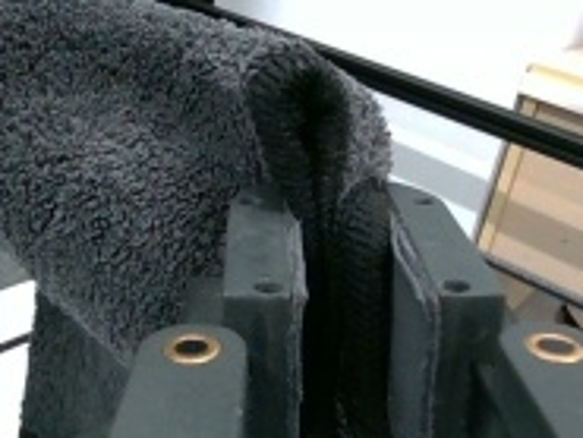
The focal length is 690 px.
Input: the depth at the point at (467,404)?
(a) 3.7 centimetres (b) 17.3 centimetres (c) 8.0 centimetres (d) 1.7 centimetres
Output: c
Input: Estimate how far from the lens the point at (115,178) is.
(a) 17.9 centimetres (b) 27.9 centimetres (c) 11.5 centimetres
Output: c
Input: is the point at (67,61) nearer to camera compared to the point at (565,39)
(a) Yes (b) No
Output: a
